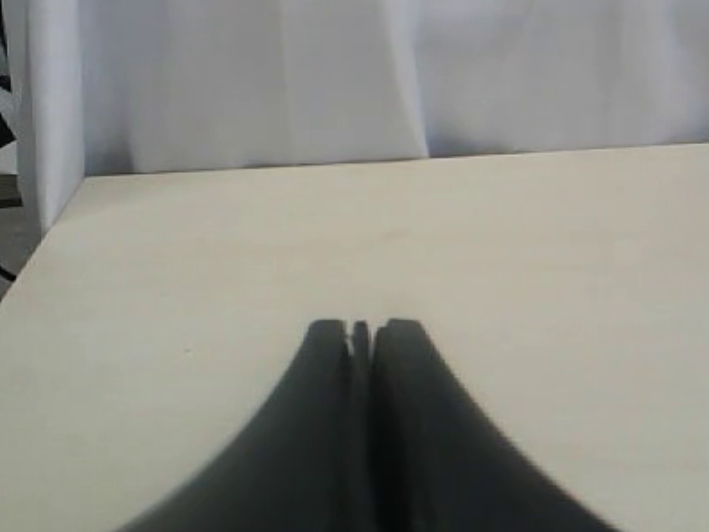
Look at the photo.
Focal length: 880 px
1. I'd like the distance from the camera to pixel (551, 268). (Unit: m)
0.542 m.
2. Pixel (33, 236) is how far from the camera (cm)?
68.9 cm.
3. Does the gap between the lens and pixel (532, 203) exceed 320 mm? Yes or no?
Yes.
